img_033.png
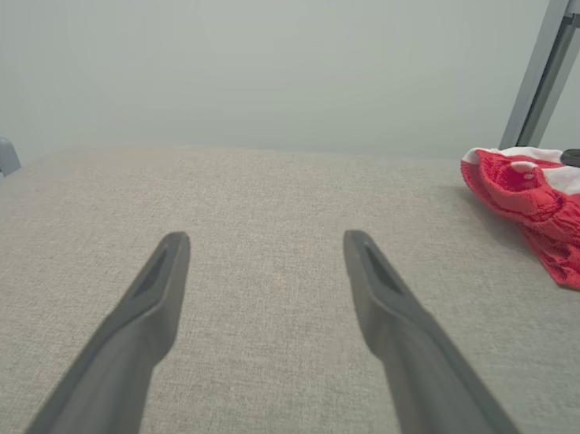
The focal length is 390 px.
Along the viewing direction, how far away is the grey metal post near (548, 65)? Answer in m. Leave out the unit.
0.625

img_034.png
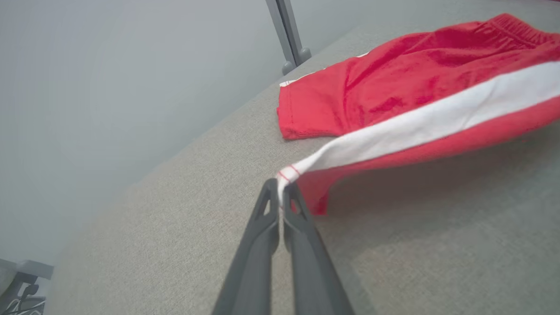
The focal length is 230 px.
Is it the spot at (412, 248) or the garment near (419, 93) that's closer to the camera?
spot at (412, 248)

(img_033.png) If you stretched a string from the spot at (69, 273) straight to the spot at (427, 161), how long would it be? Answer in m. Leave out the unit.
0.343

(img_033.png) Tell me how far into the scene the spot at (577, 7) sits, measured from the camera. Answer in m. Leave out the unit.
0.567

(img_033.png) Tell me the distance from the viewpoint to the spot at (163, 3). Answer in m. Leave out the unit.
0.579

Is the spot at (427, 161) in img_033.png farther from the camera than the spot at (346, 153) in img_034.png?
Yep

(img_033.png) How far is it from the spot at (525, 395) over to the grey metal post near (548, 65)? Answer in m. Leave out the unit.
0.625

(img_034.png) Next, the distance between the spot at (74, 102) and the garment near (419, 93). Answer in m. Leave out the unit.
0.637

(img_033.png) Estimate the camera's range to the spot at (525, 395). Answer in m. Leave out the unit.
0.195

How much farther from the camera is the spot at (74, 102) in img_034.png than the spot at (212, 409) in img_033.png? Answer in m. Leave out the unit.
0.292

